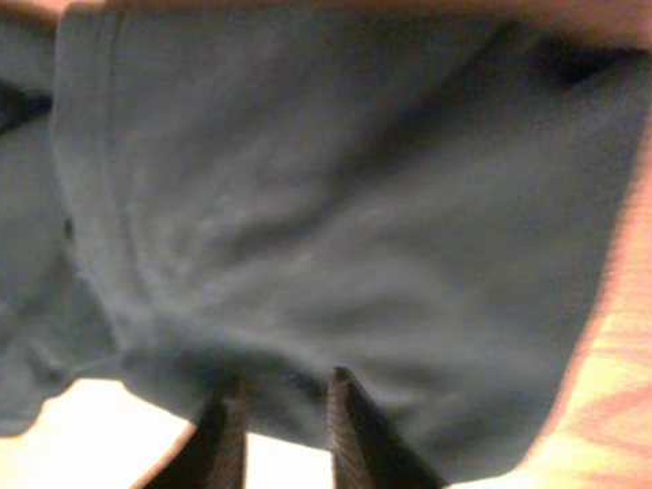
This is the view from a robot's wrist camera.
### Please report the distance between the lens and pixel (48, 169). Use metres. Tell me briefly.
Roughly 0.159 m from the viewpoint.

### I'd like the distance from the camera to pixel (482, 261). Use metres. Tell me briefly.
About 0.166 m.

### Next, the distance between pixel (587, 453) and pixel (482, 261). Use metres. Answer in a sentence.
I'd say 0.129 m.

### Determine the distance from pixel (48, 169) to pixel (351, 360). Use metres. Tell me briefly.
Straight line: 0.146 m.

